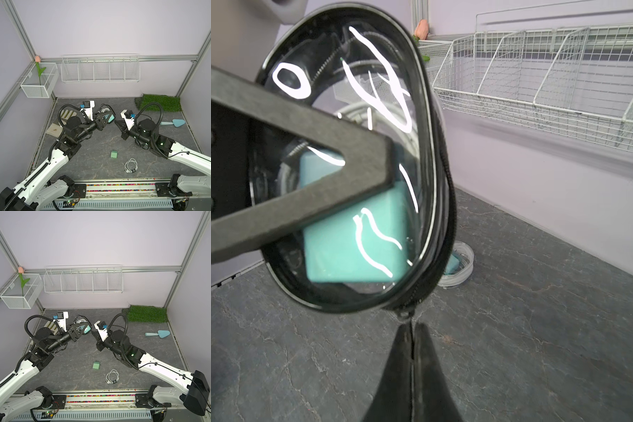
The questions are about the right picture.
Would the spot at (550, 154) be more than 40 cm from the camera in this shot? Yes
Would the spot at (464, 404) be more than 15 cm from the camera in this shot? Yes
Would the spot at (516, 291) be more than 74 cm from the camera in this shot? No
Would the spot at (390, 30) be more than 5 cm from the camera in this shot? Yes
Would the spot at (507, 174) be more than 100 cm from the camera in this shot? No
